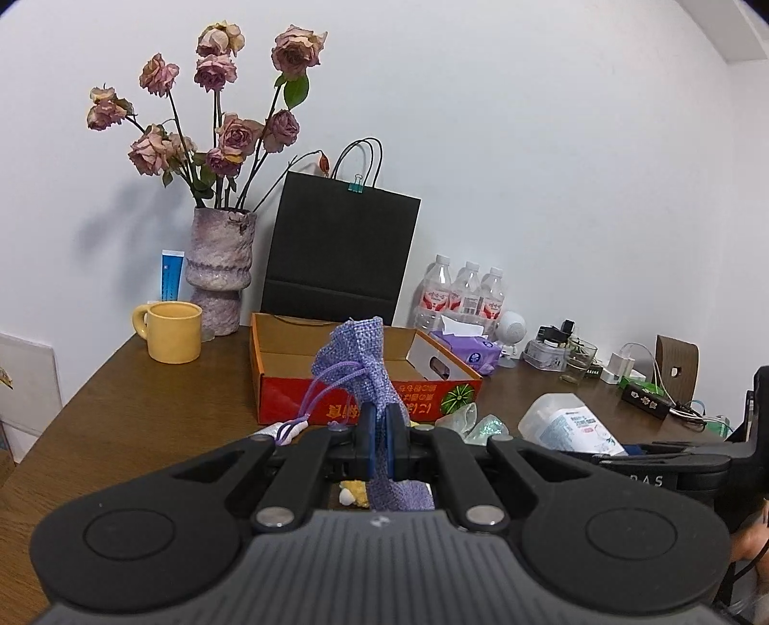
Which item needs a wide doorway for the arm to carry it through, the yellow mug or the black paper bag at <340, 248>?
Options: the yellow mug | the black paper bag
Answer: the black paper bag
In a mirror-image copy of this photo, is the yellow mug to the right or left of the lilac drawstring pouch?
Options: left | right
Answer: right
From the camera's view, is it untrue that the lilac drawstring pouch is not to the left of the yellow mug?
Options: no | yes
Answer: no
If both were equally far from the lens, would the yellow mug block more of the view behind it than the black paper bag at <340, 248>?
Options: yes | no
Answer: no
